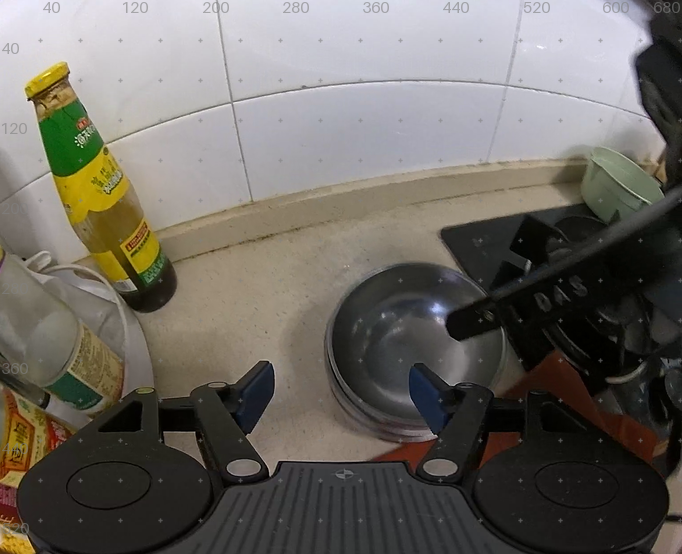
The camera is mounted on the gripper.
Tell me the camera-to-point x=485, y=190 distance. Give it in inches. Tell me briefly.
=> Point x=485, y=190 sits about 17.0 in away.
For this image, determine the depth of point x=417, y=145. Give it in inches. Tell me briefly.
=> Maybe 14.1 in.
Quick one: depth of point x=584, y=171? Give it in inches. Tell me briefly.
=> 17.8 in.
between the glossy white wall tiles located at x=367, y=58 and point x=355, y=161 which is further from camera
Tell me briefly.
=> Point x=355, y=161 is deeper.
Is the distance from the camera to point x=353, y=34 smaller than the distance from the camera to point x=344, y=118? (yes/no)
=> yes
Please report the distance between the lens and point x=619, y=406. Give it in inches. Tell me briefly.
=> 8.4 in, roughly.
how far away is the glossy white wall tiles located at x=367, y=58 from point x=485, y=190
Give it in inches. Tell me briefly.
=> Around 10.3 in.
